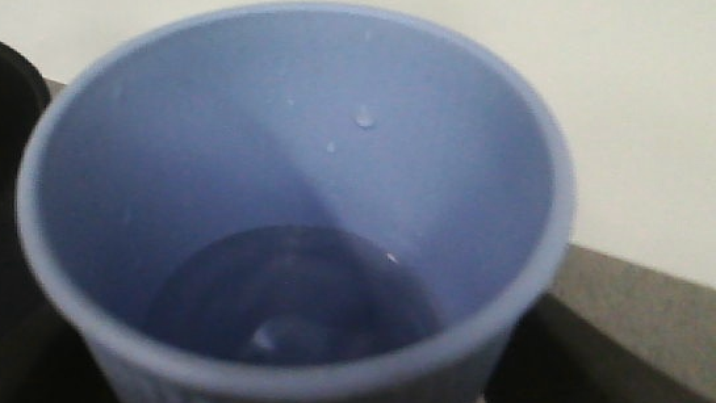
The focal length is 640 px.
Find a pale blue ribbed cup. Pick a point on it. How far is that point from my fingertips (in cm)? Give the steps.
Where the fingertips would meet: pixel (304, 318), depth ≈ 11.7 cm
Pale blue ribbed cup: pixel (212, 130), depth ≈ 12.6 cm
Ahead = object depth - fingertip depth = 12.6 - 11.7 = 0.9 cm
Right of the fingertips ≈ -1.8 cm
Down from the fingertips ≈ -3.4 cm
Straight-line distance = √(ahead² + right² + down²) = √(0.9² + (-1.8)² + (-3.4)²) = 4.0 cm
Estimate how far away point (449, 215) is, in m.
0.12
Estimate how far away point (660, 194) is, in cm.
40.5
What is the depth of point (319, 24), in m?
0.12
